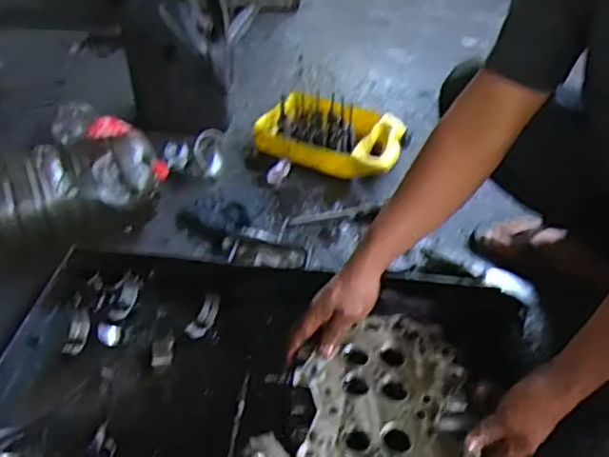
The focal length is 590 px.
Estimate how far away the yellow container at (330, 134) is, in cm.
123.9
